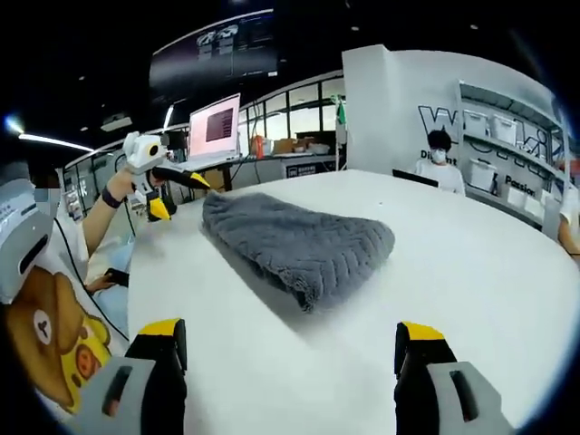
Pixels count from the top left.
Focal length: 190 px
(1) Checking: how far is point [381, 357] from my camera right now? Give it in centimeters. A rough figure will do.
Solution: About 13 cm from the camera.
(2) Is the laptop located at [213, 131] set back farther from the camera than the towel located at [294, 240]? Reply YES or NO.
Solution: YES
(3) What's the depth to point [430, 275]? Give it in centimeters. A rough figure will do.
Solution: Somewhere near 21 cm.
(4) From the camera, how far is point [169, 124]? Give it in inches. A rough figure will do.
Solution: I'd estimate 164 in.
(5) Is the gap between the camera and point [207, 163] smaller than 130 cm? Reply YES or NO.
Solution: YES
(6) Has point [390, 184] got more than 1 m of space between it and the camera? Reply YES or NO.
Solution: NO
